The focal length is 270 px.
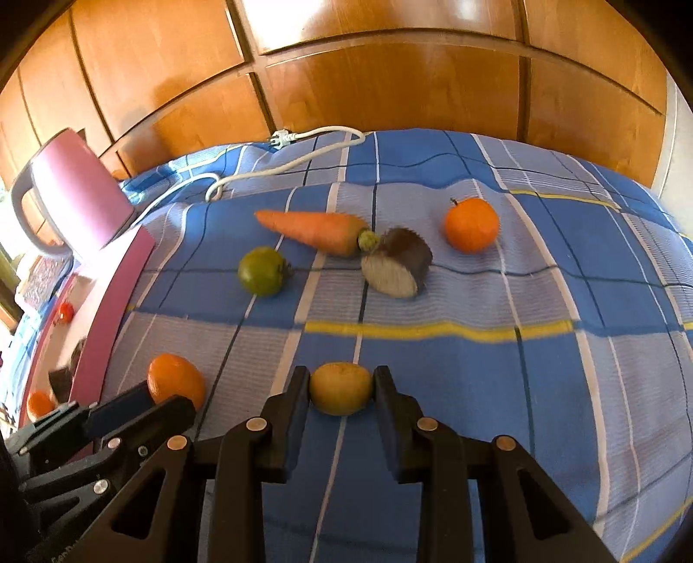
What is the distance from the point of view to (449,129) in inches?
12.18

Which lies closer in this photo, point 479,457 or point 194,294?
point 479,457

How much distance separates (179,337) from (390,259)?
15.5 centimetres

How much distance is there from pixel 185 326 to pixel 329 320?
111mm

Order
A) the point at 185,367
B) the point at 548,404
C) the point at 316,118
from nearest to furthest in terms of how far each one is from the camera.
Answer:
the point at 548,404 < the point at 185,367 < the point at 316,118

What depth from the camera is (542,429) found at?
9.0 cm

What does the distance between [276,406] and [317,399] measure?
0.98 inches

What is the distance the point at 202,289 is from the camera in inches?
7.76

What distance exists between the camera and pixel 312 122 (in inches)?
13.29

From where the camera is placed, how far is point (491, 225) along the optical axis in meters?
0.146

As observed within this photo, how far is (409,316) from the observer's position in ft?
0.487

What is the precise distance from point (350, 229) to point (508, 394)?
137mm

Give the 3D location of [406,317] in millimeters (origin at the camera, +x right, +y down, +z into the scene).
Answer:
(37, 9, 148)

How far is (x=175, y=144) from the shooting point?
0.367 meters

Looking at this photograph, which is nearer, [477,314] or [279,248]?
[477,314]

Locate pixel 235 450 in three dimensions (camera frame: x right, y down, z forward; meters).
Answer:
(-0.031, 0.043, 0.065)

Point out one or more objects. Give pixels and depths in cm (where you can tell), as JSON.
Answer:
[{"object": "green fruit", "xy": [263, 271], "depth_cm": 16.4}, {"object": "carrot", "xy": [315, 231], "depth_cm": 18.5}, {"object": "dark-skinned cut vegetable chunk", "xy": [395, 269], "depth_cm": 14.0}, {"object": "smaller yellow-brown fruit", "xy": [341, 388], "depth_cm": 10.7}, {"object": "blue checked bedspread", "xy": [434, 367], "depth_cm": 12.6}, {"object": "white power cable", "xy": [303, 161]}]

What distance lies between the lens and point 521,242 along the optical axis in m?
0.163
